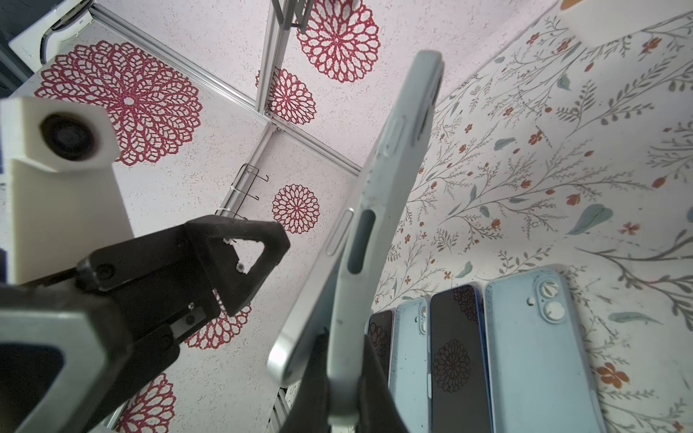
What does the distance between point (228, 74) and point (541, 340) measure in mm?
959

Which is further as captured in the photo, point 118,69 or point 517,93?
point 118,69

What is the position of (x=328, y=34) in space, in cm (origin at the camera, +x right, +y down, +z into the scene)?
(-3.7, -39.4, 57.9)

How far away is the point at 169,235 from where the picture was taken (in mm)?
151

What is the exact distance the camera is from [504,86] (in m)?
0.393

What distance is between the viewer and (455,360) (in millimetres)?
262

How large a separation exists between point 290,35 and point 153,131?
500mm

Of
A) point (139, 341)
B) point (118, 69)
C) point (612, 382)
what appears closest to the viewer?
point (139, 341)

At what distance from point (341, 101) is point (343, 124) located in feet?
0.301

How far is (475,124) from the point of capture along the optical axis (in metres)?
0.421

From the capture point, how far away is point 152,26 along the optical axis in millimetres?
734

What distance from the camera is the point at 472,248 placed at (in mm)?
314

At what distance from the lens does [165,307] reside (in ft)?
0.483

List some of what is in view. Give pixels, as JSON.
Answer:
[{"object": "blue case", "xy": [386, 176]}]

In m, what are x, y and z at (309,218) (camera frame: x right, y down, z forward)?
(-0.127, 0.026, 0.878)

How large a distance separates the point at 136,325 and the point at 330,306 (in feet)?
0.393

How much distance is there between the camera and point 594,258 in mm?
200

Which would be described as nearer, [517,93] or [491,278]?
[491,278]
